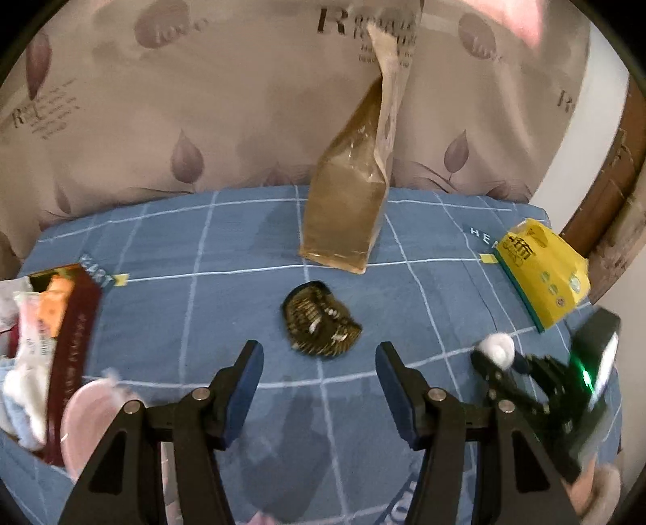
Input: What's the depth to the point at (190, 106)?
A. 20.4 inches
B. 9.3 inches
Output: B. 9.3 inches
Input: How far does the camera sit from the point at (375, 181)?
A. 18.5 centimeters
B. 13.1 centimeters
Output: A. 18.5 centimeters
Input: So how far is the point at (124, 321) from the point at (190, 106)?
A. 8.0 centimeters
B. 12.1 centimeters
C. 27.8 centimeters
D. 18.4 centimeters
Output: C. 27.8 centimeters
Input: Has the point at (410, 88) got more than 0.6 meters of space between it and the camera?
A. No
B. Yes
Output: A. No
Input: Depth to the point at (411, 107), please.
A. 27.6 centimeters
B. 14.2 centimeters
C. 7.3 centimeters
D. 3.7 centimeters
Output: A. 27.6 centimeters
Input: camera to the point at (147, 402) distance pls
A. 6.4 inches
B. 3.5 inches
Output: A. 6.4 inches
